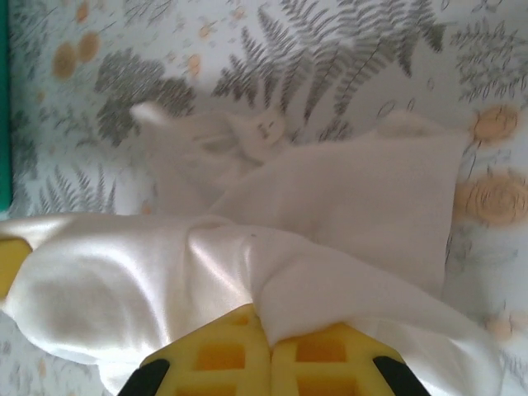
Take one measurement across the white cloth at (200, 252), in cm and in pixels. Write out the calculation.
Actual span: about 20.8 cm
Edges: (34, 251), (444, 254)
Span in pixels = sqrt((444 - 34)^2 + (254 - 251)^2) = 410 px
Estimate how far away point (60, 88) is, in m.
0.341
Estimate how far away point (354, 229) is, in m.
0.181
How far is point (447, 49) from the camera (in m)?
0.177
